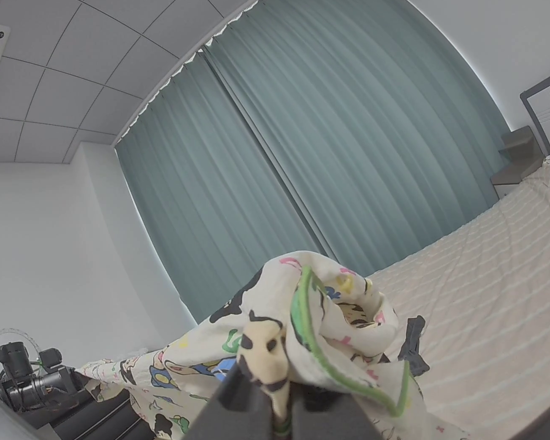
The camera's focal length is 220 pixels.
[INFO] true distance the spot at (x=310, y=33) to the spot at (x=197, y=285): 8.2 feet.
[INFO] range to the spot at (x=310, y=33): 4.7 feet.
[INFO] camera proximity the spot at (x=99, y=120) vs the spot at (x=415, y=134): The spot at (x=415, y=134).
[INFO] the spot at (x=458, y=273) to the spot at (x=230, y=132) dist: 5.9 feet.
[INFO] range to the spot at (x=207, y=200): 6.3 feet.
